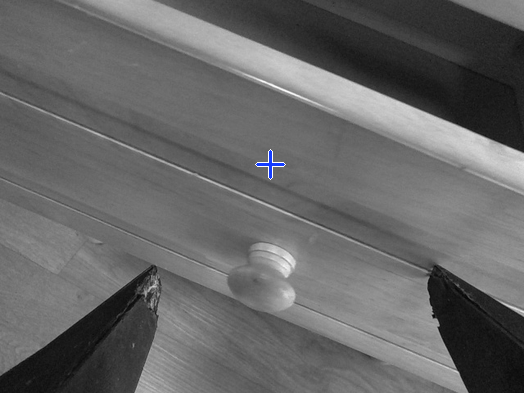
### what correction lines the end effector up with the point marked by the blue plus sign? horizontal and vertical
0.6 cm left and 3.9 cm up

